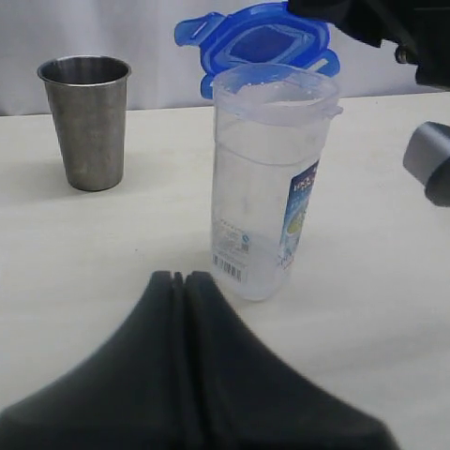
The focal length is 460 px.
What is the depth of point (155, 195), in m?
0.492
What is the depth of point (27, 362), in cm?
31.5
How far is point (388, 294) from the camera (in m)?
0.377
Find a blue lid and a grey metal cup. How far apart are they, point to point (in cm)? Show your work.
Blue lid: pixel (295, 41), depth ≈ 27.8 cm
Grey metal cup: pixel (74, 108), depth ≈ 42.8 cm
Offset across the image ≈ 17.0 cm
Depth offset = 42.8 - 27.8 = 15.0 cm
Total distance = √(offset across the image² + depth offset²) = √(17.0² + 15.0²) = 22.7 cm
